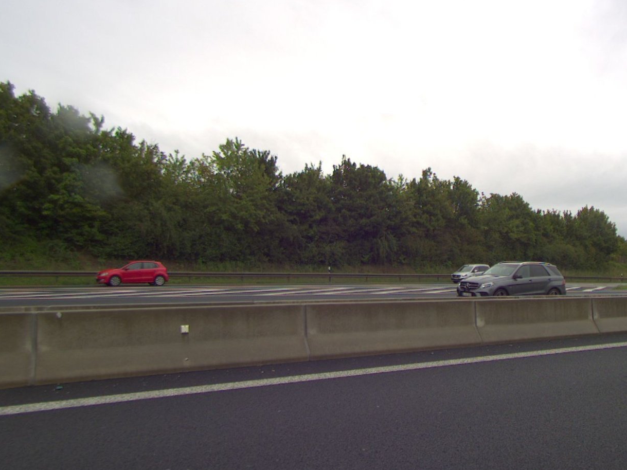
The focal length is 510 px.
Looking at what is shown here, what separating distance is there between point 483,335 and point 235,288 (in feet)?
56.6

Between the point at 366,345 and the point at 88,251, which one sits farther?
the point at 88,251

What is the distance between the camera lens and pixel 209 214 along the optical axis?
138ft

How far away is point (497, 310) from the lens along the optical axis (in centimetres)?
958

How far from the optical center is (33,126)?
36196mm

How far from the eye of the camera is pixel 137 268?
3019 cm

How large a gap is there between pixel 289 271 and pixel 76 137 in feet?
58.3

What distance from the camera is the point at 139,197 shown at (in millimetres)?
39177

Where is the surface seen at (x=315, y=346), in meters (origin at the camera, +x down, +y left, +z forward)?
(1.62, -0.04, 7.62)

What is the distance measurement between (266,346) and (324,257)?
129 feet

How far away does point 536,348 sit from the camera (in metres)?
8.37

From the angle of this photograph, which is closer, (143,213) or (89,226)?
(89,226)

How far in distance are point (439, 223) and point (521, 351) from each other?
51.1 metres

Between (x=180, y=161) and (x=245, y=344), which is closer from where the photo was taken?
(x=245, y=344)

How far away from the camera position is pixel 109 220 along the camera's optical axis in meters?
37.6

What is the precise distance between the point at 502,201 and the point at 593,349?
63589mm

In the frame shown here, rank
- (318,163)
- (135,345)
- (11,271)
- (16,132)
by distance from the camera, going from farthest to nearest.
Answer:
(318,163) → (16,132) → (11,271) → (135,345)

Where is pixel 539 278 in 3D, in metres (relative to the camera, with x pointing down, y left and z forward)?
(1.66, -9.06, 19.64)

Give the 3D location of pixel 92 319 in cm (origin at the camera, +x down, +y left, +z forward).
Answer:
(100, 271, 640)

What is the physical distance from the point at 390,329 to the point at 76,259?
31.4 meters

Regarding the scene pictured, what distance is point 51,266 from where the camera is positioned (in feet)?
110

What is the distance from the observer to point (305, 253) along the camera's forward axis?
46.1 metres

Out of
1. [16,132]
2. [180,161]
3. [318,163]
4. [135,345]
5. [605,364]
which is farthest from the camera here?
[318,163]
